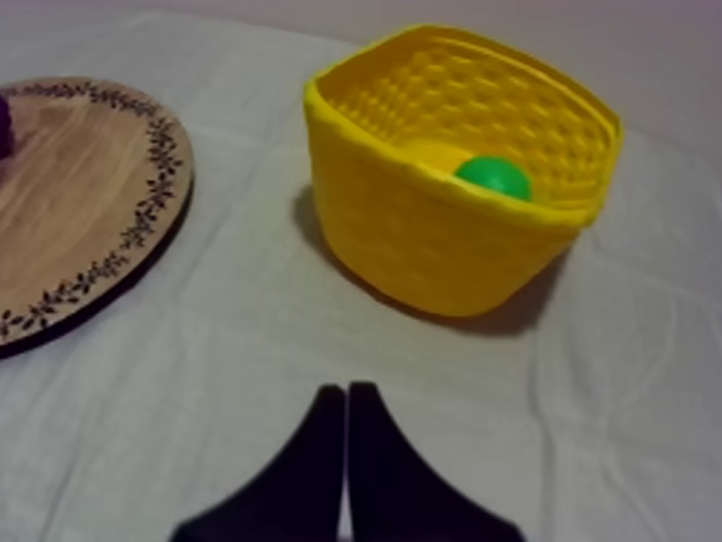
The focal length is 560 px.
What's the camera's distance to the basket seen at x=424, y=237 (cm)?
29.3 centimetres
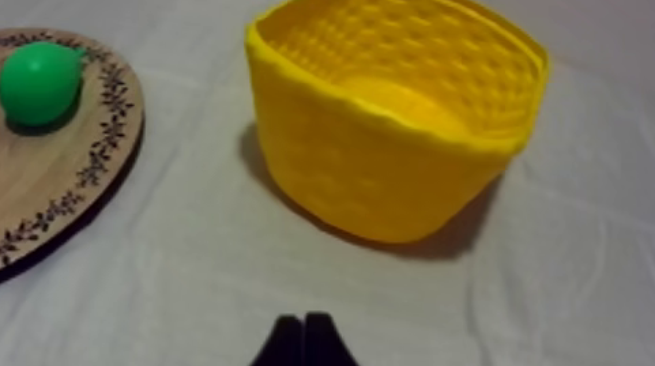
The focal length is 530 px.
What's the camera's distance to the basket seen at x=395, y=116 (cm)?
26.3 centimetres
